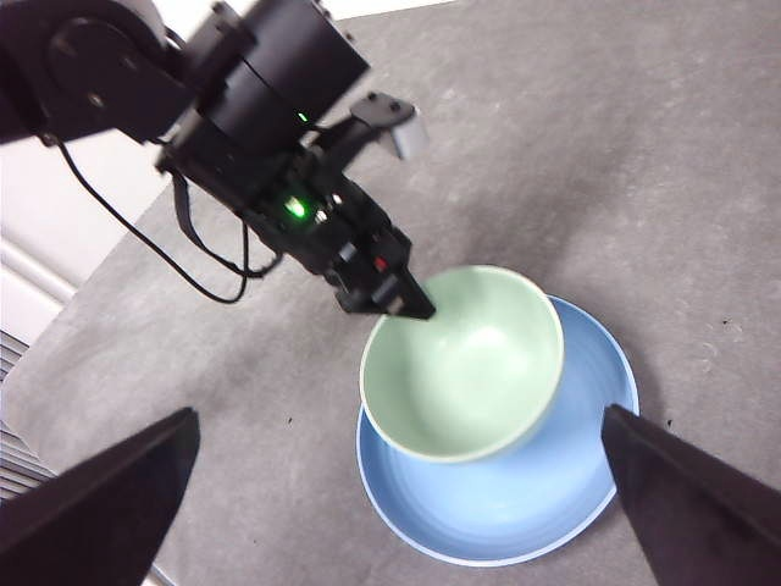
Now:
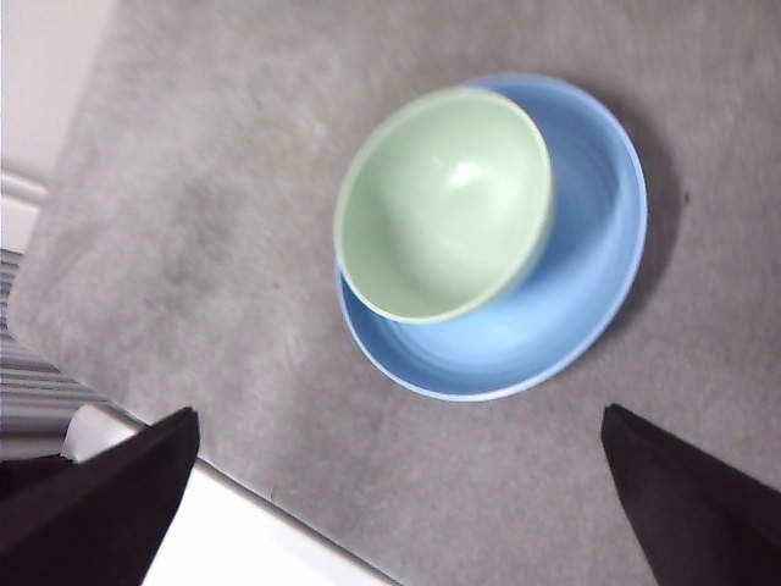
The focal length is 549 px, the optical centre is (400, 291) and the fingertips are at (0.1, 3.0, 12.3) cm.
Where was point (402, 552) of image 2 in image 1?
out of view
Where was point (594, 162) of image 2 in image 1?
[594, 371]
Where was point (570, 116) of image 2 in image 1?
[578, 328]
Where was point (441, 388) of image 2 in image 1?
[434, 547]
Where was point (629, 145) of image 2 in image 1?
[627, 366]
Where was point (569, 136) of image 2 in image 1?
[574, 344]
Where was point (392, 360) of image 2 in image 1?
[391, 509]
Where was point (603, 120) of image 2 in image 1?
[605, 340]
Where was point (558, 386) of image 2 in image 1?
[544, 569]
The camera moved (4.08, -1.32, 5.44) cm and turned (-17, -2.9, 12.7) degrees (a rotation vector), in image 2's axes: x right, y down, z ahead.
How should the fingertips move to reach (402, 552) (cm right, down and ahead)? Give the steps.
Same point in image 1: out of view, so can't triangulate
Depth ~ 33.5 cm
Right of the camera = (x - centre x) * depth / focal length = (402 - 400) * 33.5 / 549 = 0.1 cm
Down from the camera = (y - centre y) * depth / focal length = (552 - 291) * 33.5 / 549 = 15.9 cm
From the fingertips = (right, down, depth) - fingertips = (0.1, 15.9, 33.5) - (0.1, 3.0, 12.3) = (0.0, 12.9, 21.2) cm
Between the fingers? no
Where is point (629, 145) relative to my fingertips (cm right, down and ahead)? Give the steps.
Same point in image 1: (627, 366)
Lens distortion: small
Corrected for the turn = (627, 366) rotated by (17, 2.9, -12.7) degrees = (658, 145)
Parallax in x = 658 - 629 = 29 px
Pixels from centre = 658 - 400 = 258 px
Depth = (focal length * move right - pixels from centre * move ahead) / parallax = (549 * 4.08 - 258 * 5.44) / 29 = (2239.92 - 1403.52) / 29 = 836.4 / 29 = 28.8 cm
Right of the camera = (x - centre x) * depth / focal length = (629 - 400) * 28.8 / 549 = 12.0 cm
Down from the camera = (y - centre y) * depth / focal length = (145 - 291) * 28.8 / 549 = -7.7 cm
From the fingertips = (right, down, depth) - fingertips = (12.0, -7.7, 28.8) - (0.1, 3.0, 12.3) = (11.9, -10.7, 16.5) cm
Between the fingers? no
